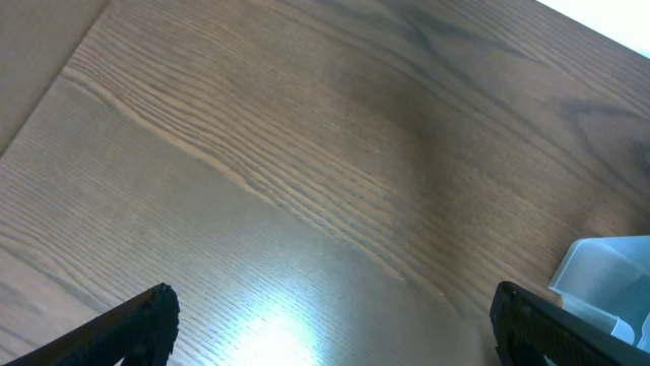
1. gripper has to go left to reach the container at column 609, row 275?
nope
2. camera to the container at column 609, row 275 distance pls
Reply in plain English.
It's about 33.4 cm away.
